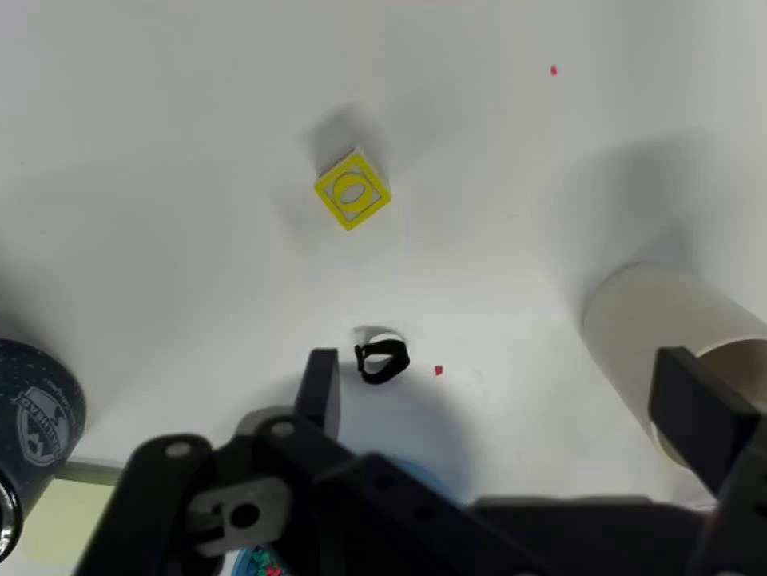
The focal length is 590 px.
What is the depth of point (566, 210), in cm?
34.3
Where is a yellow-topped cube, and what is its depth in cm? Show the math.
Position in the image: (351, 189)
Endpoints: (334, 165), (371, 215)
Size in the image = √((371 - 334)² + (215 - 165)²) = 62 px
Actual size ≈ 3.1 cm
Depth = focal length · actual size / size in the image = 590 · 3.1 / 62 = 29.5 cm
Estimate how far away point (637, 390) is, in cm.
29.8
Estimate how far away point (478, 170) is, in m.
0.330
